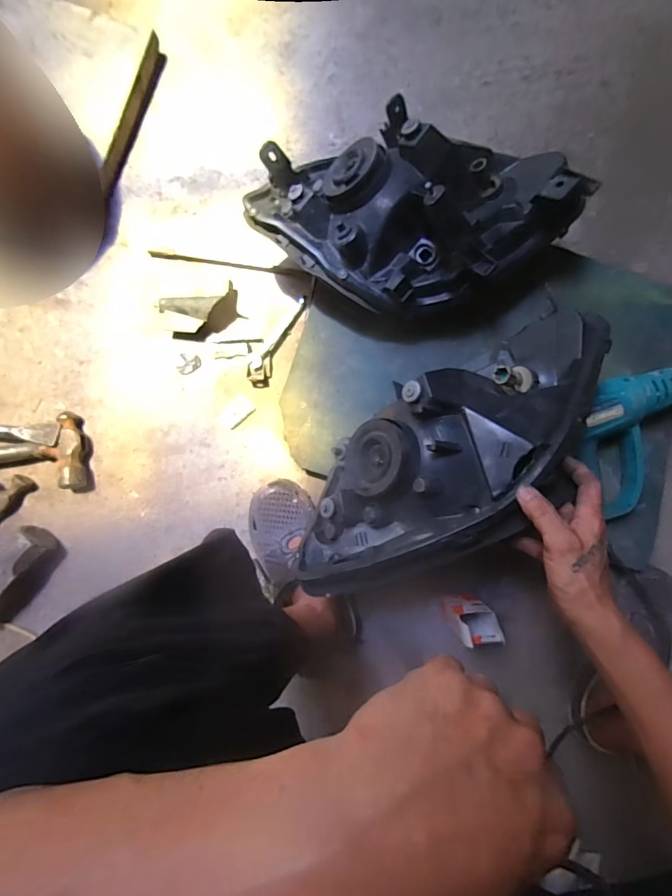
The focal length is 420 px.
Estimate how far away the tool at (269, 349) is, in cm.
70.5
